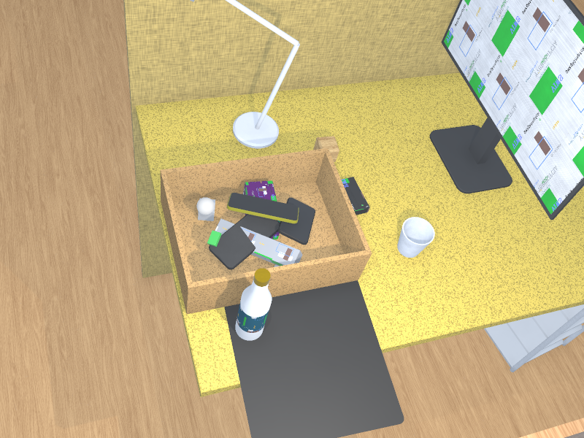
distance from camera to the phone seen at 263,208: 1.40 metres
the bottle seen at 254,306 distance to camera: 1.21 metres
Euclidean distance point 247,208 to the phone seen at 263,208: 0.04 metres
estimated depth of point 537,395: 2.40 metres
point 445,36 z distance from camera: 1.74 metres
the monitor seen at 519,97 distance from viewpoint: 1.49 metres
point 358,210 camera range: 1.55 metres
